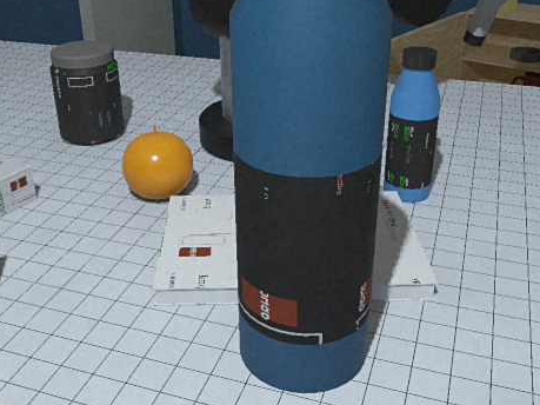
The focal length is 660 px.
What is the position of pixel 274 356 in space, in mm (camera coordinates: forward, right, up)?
(422, 3, -96)

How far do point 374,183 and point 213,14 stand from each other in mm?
371

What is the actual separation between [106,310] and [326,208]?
22.2 cm

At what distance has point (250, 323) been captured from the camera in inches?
16.74

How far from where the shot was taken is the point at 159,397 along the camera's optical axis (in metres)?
0.427

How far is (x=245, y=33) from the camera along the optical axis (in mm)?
333

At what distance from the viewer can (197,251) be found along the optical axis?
1.785 feet

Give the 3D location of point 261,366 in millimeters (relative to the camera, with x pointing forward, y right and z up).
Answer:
(433, -5, -106)

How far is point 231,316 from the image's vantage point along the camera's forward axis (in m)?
0.497

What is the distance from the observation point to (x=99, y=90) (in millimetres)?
736

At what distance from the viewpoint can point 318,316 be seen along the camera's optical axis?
1.314 ft

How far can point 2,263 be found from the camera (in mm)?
557

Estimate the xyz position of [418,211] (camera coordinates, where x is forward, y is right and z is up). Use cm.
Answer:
(63.3, 14.0, -0.8)

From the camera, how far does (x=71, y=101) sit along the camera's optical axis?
73.6 centimetres
